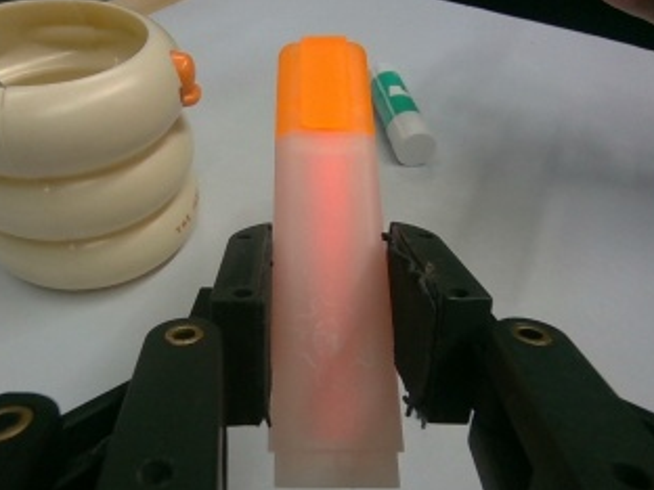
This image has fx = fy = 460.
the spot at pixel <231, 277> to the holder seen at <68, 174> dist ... 11 centimeters
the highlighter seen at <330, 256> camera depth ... 9 centimeters
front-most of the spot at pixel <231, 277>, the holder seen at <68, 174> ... The spot at pixel <231, 277>
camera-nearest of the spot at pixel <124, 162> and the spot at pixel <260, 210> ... The spot at pixel <124, 162>
